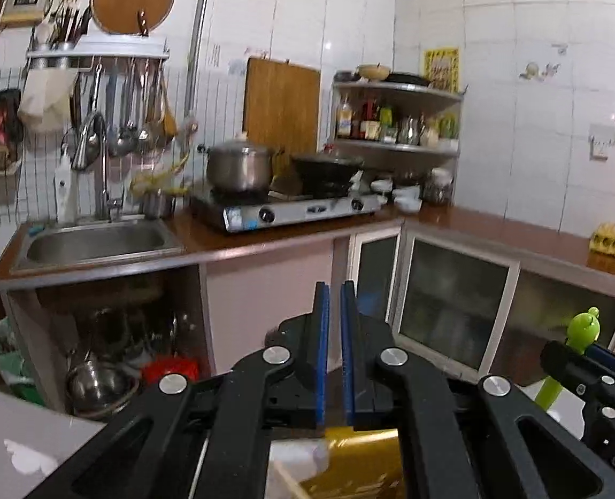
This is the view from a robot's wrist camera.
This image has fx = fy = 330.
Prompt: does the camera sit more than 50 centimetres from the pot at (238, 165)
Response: Yes.

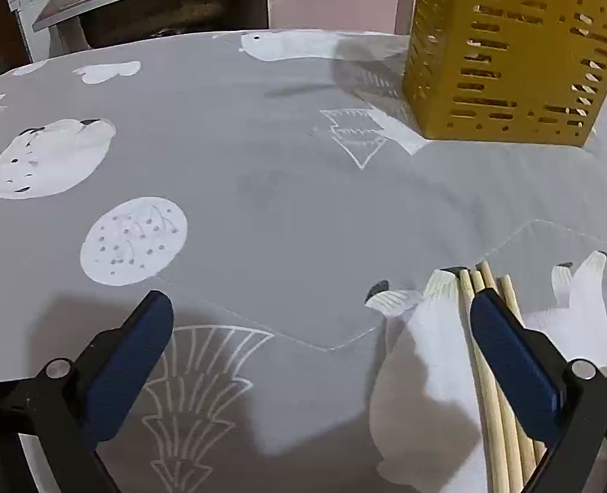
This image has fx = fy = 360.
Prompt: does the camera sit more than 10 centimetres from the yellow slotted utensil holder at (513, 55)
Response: Yes.

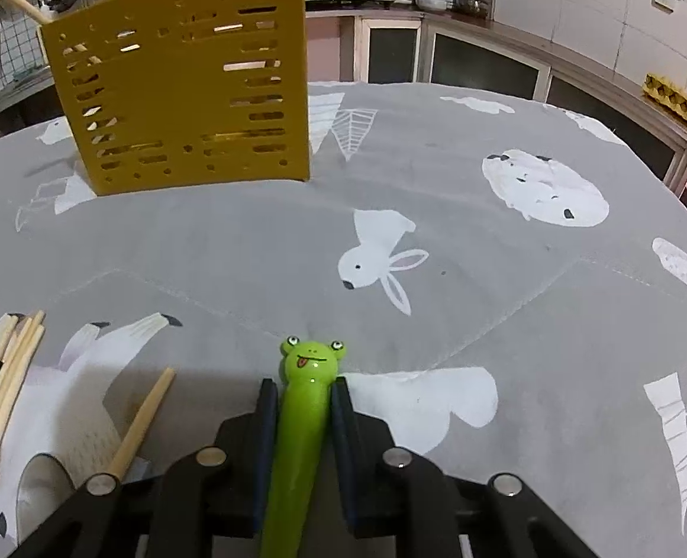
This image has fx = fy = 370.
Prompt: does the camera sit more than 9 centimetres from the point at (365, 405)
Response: Yes.

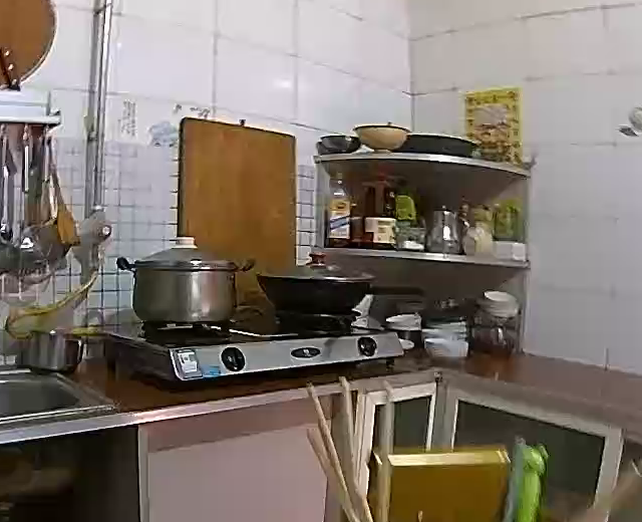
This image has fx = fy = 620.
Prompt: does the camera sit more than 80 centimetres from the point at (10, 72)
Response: Yes.

